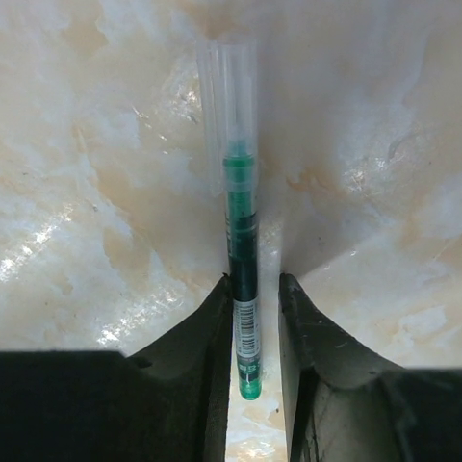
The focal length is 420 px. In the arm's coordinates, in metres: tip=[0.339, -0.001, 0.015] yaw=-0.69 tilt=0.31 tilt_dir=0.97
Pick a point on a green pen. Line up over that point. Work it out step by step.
Green pen: pixel (226, 57)
Where the gripper would land: (258, 279)
Error right in the image ≈ -0.009 m
Error up in the image ≈ 0.077 m
Image right, in the arm's axes = (cos(yaw), sin(yaw)) = (cos(-0.69), sin(-0.69)) = (0.771, -0.637)
Image up, in the arm's axes = (-sin(yaw), cos(yaw)) = (0.637, 0.771)
Move = error right · image right + error up · image up = -0.009 · (0.771, -0.637) + 0.077 · (0.637, 0.771) = (0.042, 0.065) m
Target = tip + move = (0.339, -0.001) + (0.042, 0.065) = (0.381, 0.064) m
Length of the move = √(0.042² + 0.065²) = 0.077 m
Already lined up (within 0.02 m)? 0.077 ≥ 0.02, so no
